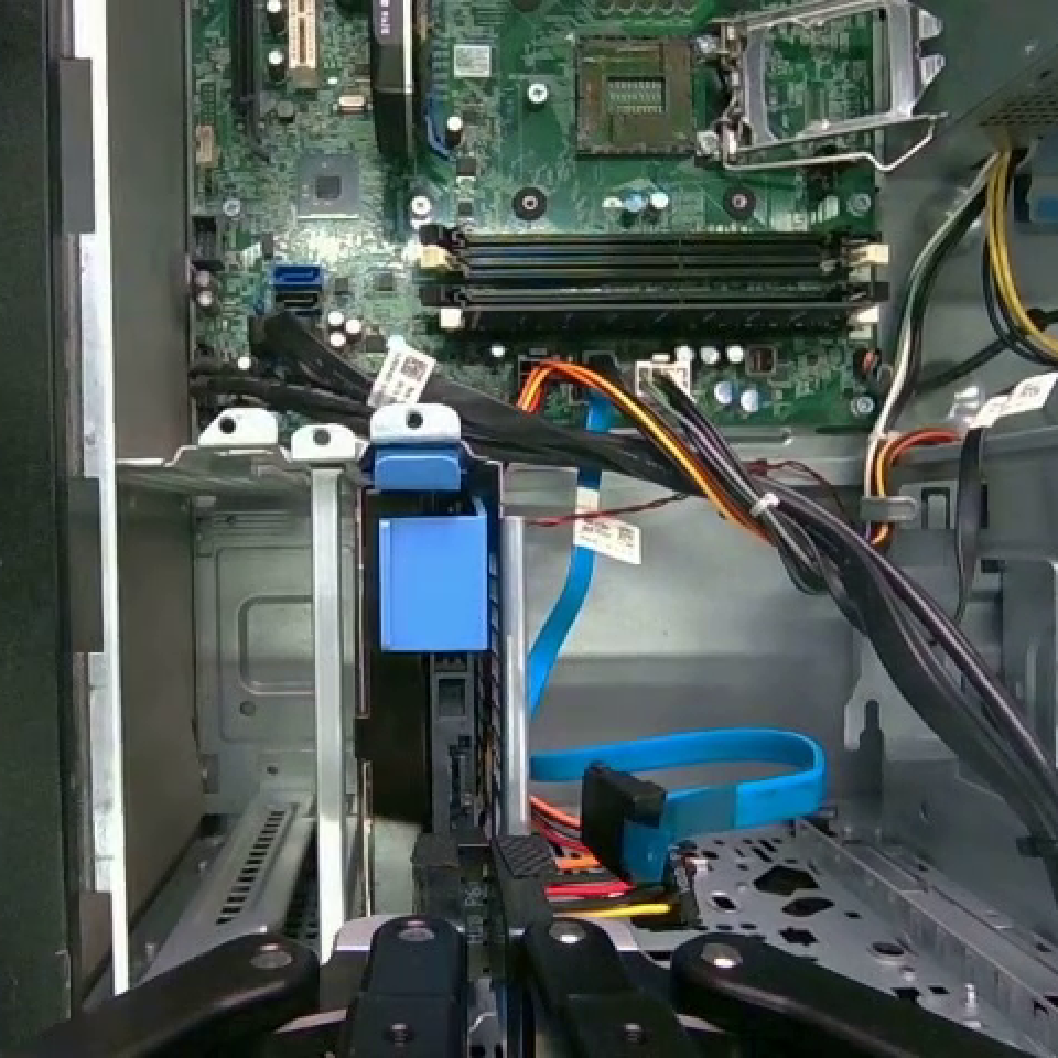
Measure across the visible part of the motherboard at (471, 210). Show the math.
True size ≈ 24.3 cm
Edge pixels: (194, 206), (875, 216)
Apparent size = sqrt((875 - 194)^2 + (216 - 206)^2) = 681 px
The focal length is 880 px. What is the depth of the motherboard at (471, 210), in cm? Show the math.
Depth = focal length * true size / apparent size = 880 * 24.3 / 681 = 31.4 cm
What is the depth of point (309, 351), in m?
0.255
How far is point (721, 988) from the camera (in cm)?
9.4
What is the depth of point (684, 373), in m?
0.296
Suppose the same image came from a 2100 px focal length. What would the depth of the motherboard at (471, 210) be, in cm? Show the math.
Depth = focal length * true size / apparent size = 2100 * 24.3 / 681 = 74.9 cm
